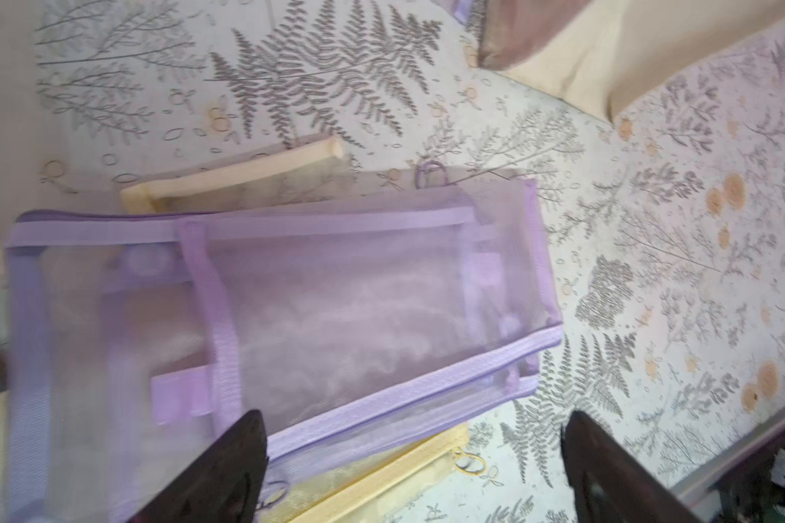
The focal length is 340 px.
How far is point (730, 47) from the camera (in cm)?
21.0
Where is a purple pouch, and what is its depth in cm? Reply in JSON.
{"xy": [366, 317], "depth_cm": 20.3}
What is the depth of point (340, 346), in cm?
19.2
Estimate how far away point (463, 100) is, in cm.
25.8
